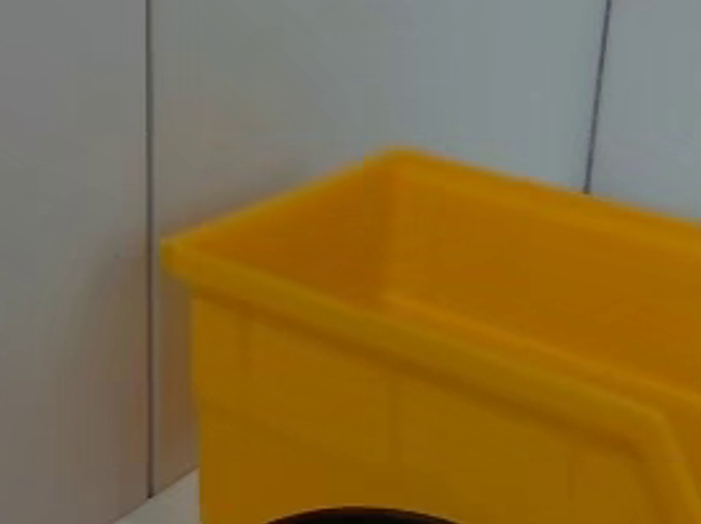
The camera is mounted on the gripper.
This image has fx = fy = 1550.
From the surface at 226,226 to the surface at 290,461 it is 84 mm.
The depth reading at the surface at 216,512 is 562 mm.
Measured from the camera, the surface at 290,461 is 526 mm away.
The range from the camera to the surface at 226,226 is 536 mm.
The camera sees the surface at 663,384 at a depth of 570 mm.
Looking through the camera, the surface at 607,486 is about 447 mm away.
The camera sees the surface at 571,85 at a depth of 865 mm.
